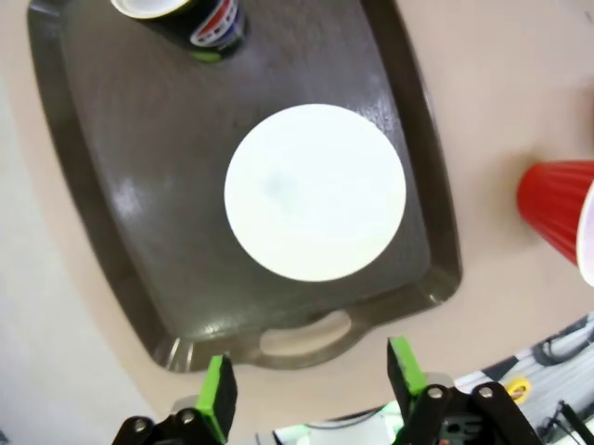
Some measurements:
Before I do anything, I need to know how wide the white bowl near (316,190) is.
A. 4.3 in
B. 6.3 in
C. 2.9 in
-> A. 4.3 in
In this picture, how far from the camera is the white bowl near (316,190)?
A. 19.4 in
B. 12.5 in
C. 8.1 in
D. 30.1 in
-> C. 8.1 in
